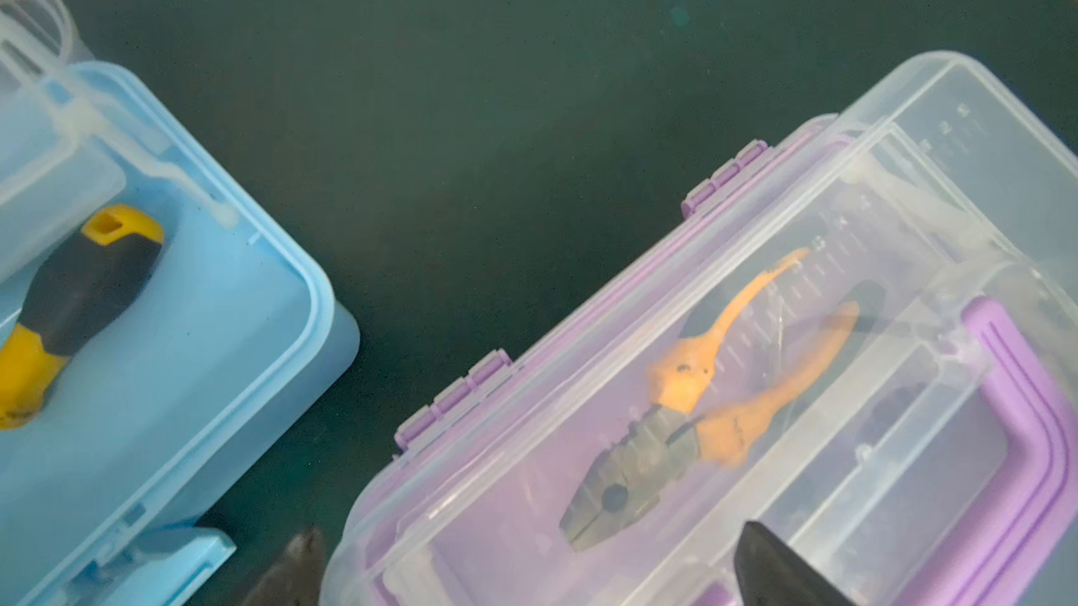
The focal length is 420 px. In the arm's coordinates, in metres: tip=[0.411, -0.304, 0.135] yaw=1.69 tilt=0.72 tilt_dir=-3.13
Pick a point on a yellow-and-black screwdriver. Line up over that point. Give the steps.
Yellow-and-black screwdriver: pixel (56, 321)
Going straight down, the gripper lands at: (510, 487)
Offset right in the picture ≈ -0.209 m
Offset up in the picture ≈ 0.071 m
Picture right, in the arm's axes = (cos(yaw), sin(yaw)) = (cos(1.69), sin(1.69)) = (-0.119, 0.993)
Picture up, in the arm's axes = (-sin(yaw), cos(yaw)) = (-0.993, -0.119)
Move = offset right * picture right + offset up * picture up = -0.209 * (-0.119, 0.993) + 0.071 * (-0.993, -0.119) = (-0.046, -0.216) m
Target = tip + move = (0.411, -0.304) + (-0.046, -0.216) = (0.365, -0.520) m
Length of the move = sqrt((-0.046)^2 + (-0.216)^2) = 0.221 m
Lined up already (within 0.02 m)? 0.221 >= 0.02, so no
